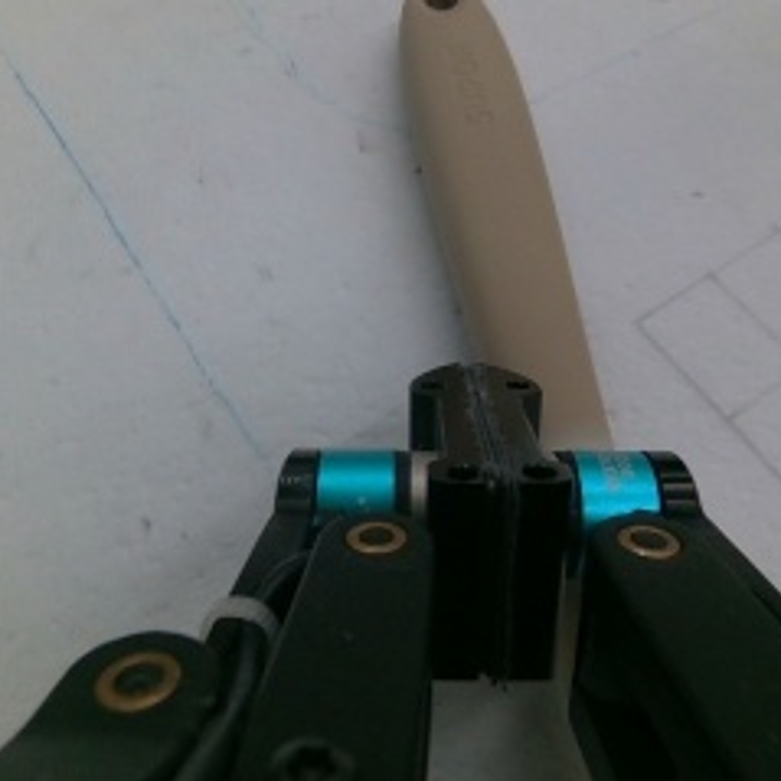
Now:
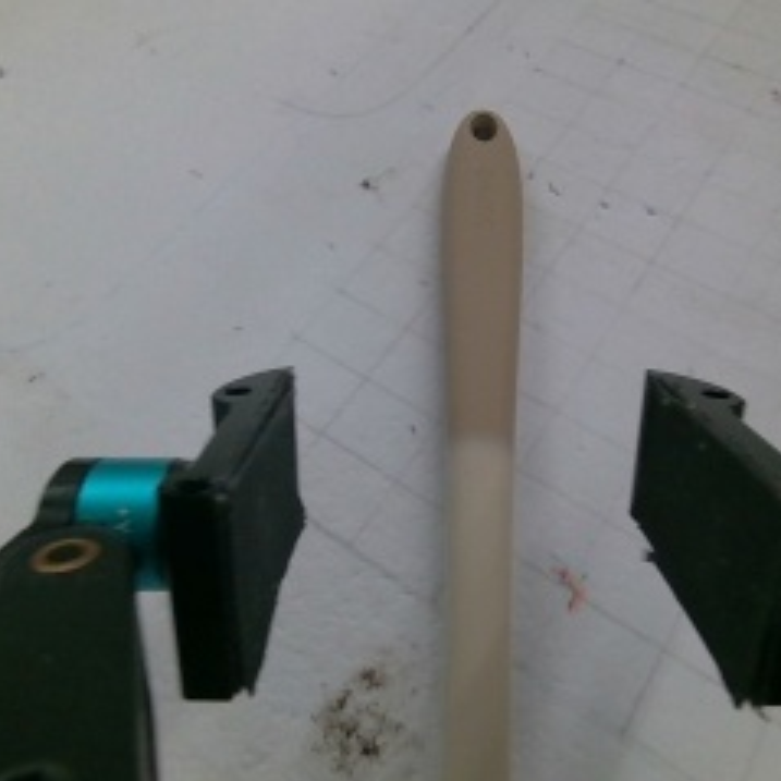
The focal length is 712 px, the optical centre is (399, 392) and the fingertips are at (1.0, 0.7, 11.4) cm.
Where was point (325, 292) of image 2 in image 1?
out of view
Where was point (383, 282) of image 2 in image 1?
out of view
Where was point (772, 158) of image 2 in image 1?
out of view
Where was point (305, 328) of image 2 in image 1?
out of view
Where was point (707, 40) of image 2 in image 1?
out of view
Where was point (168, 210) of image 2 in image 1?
[619, 29]
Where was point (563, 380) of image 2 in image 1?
out of view
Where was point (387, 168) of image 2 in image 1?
out of view
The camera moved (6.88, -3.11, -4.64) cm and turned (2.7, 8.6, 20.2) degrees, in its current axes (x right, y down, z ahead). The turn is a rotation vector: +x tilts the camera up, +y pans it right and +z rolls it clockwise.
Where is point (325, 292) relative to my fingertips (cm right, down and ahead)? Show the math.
Match in image 1: out of view, so can't triangulate
Depth ≈ 20.8 cm
Right of the camera = (x - centre x) · depth / focal length = (325 - 399) · 20.8 / 712 = -2.2 cm
Down from the camera = (y - centre y) · depth / focal length = (292 - 392) · 20.8 / 712 = -2.9 cm
Offset = (right, down, depth) - fingertips = (-2.2, -2.9, 20.8) - (1.0, 0.7, 11.4) = (-3.2, -3.6, 9.4) cm
If I closed now, would that point be between the fingertips? no
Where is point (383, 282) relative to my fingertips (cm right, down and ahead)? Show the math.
Match in image 1: out of view, so can't triangulate
Depth ≈ 20.9 cm
Right of the camera = (x - centre x) · depth / focal length = (383 - 399) · 20.9 / 712 = -0.5 cm
Down from the camera = (y - centre y) · depth / focal length = (282 - 392) · 20.9 / 712 = -3.2 cm
Offset = (right, down, depth) - fingertips = (-0.5, -3.2, 20.9) - (1.0, 0.7, 11.4) = (-1.5, -3.9, 9.5) cm
If I closed now, would that point be between the fingertips? no
